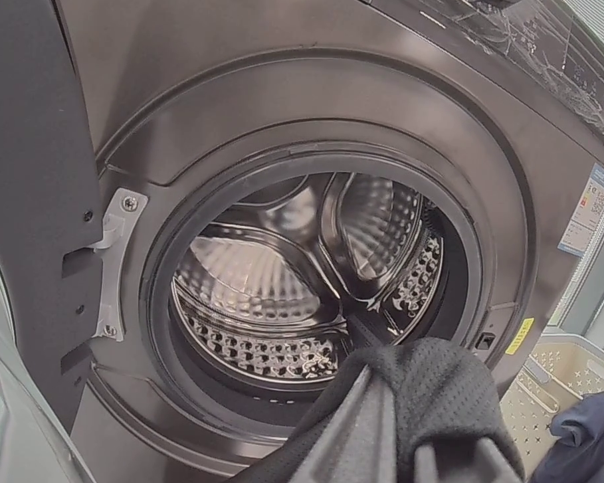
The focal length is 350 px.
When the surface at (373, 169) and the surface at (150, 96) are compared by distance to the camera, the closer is the surface at (150, 96).
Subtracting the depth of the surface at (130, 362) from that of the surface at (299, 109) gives -6.7 cm.
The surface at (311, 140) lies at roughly 24.6 cm from the camera.
